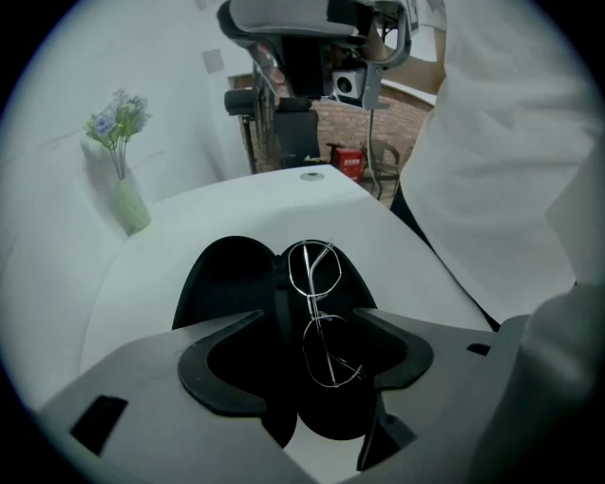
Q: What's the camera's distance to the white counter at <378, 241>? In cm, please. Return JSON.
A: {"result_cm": 20.5}
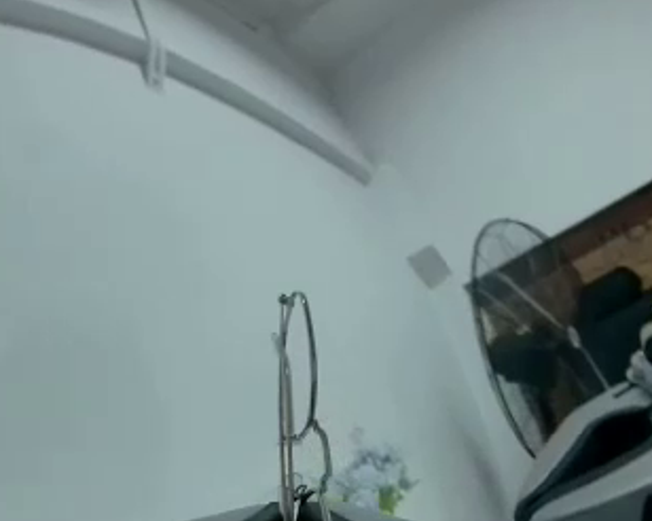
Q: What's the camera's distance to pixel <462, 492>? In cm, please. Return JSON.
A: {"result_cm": 80.4}
